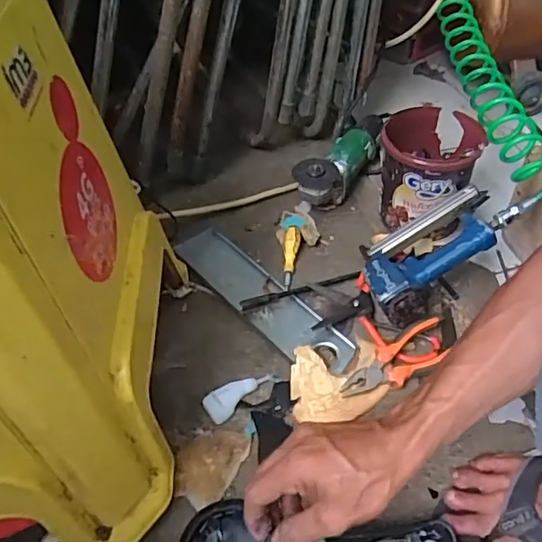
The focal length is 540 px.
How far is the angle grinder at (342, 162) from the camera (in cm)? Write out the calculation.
Opposite edges: (293, 180), (383, 118)
True size across the line of sight ≈ 18.1 cm
Size in the image = sqrt((383 - 293)^2 + (180 - 118)^2) = 109 px
Distance = focal length * true size / size in the image = 540 * 18.1 / 109 = 89.7 cm
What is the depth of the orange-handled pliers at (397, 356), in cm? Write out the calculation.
Opposite edges: (358, 321), (451, 321)
True size across the line of sight ≈ 11.1 cm
Size in the image = 451 - 358 = 93 px
Distance = focal length * true size / size in the image = 540 * 11.1 / 93 = 64.5 cm
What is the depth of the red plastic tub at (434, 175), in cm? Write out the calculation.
Opposite edges: (409, 107), (409, 222)
True size across the line of sight ≈ 17.2 cm
Size in the image = 222 - 107 = 115 px
Distance = focal length * true size / size in the image = 540 * 17.2 / 115 = 80.8 cm
